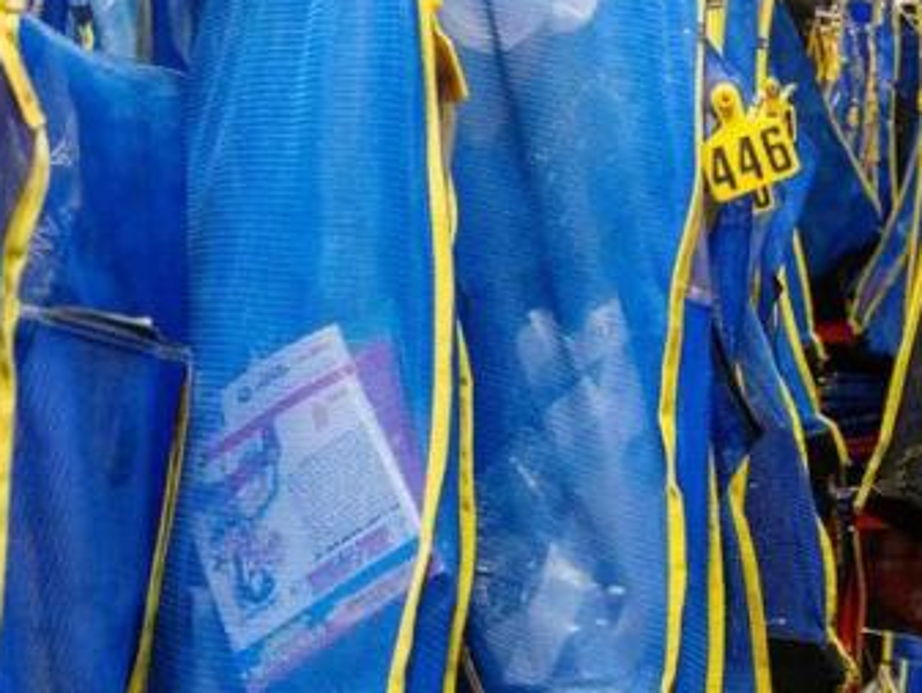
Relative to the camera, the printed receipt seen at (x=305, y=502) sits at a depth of 111.8 cm.
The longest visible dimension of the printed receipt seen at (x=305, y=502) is 20.4 cm.
